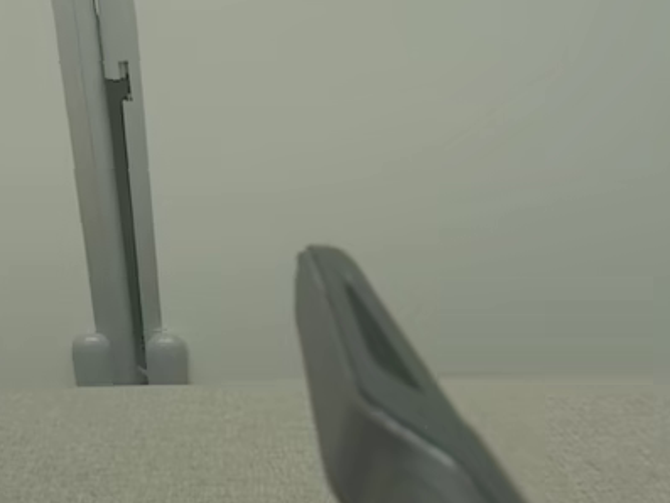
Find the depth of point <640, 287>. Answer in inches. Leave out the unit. 30.5
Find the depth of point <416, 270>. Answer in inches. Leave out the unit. 29.9
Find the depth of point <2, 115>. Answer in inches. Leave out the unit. 26.8
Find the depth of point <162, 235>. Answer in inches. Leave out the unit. 28.9
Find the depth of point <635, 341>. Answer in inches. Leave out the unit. 31.3
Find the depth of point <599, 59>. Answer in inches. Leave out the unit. 27.6
